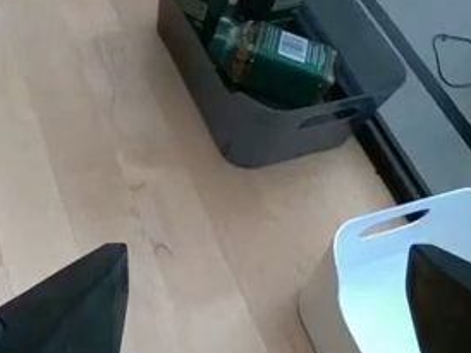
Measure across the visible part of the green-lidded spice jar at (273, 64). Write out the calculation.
True size ≈ 10.1 cm
Edge pixels: (212, 42), (330, 85)
Size in pixels = √((330 − 212)² + (85 − 42)²) = 126 px
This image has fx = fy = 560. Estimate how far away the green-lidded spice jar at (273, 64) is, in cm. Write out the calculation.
Depth = focal length × true size ÷ size in pixels = 560 × 10.1 ÷ 126 = 44.9 cm
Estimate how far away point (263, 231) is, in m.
0.407
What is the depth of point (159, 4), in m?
0.474
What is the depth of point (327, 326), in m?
0.339
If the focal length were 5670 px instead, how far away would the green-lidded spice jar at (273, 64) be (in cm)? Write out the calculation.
Depth = focal length × true size ÷ size in pixels = 5670 × 10.1 ÷ 126 = 454.5 cm
